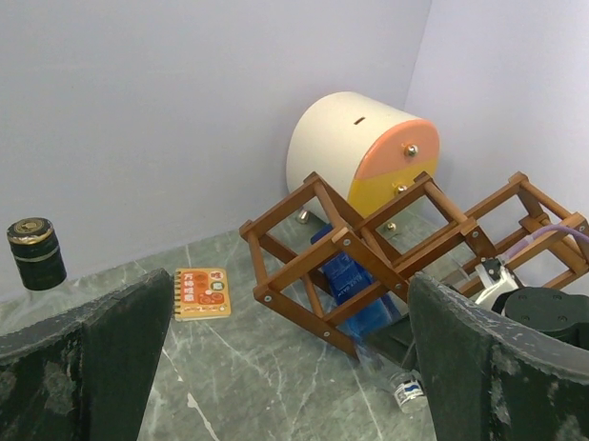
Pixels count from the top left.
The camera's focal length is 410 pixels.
**Question:** Along the approach axis only, how far from the fingertips to the black cap?
**Answer:** Looks like 9.3 cm.

**Question:** left/right distance from the fingertips to the bottle at pixel (52, 295)
**Answer:** About 18.6 cm to the left.

**Question:** How far is the bottle at pixel (52, 295) from me, looking through this camera?
**Answer:** About 30.8 cm.

**Question:** How far left/right must the TCP travel to sit in line with the black cap?
**Answer:** 18.4 cm to the left.

